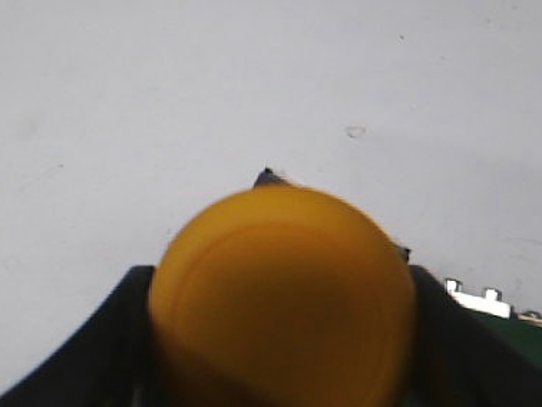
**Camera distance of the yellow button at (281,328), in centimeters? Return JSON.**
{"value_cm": 10.0}

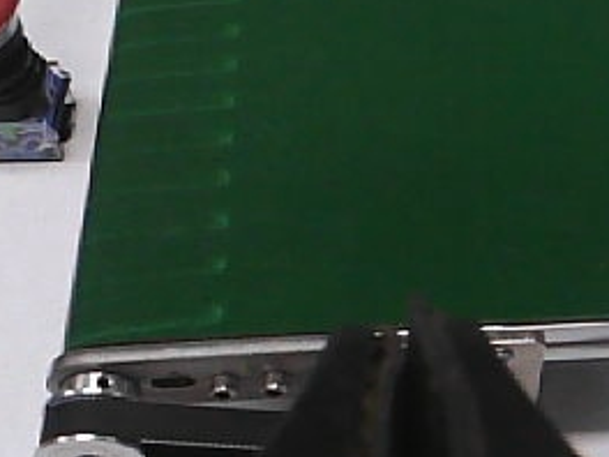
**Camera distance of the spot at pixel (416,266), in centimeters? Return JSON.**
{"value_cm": 31.4}

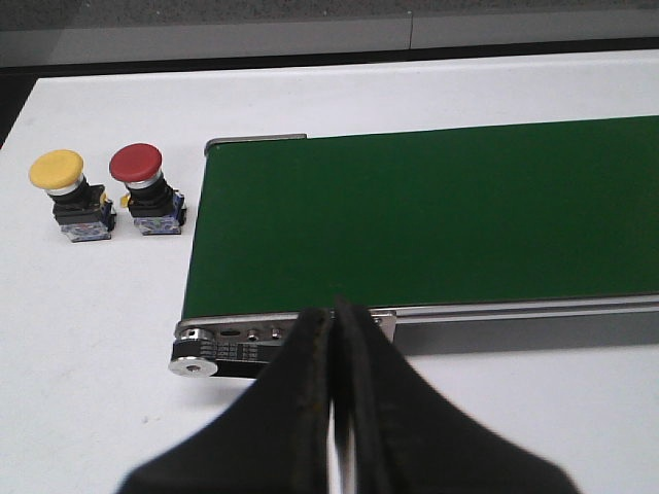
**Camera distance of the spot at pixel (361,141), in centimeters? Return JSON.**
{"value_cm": 38.7}

